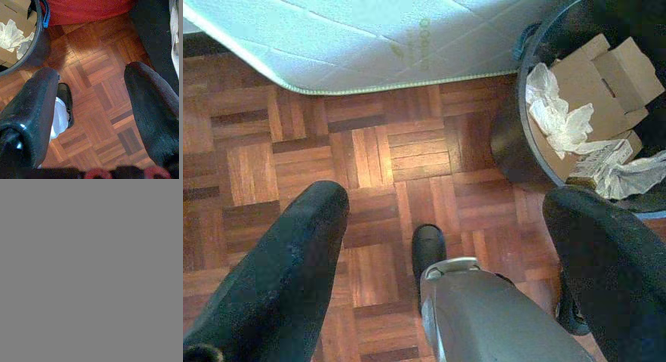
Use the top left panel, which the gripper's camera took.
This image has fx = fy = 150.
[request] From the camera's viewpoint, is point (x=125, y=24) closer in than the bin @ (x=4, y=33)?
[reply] no
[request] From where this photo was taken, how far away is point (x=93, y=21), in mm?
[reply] 625
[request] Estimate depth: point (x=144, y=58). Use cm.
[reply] 64.8
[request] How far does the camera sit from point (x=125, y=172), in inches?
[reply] 2.0
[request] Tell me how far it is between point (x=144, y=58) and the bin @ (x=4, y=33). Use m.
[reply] 0.540
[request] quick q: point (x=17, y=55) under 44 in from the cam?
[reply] yes
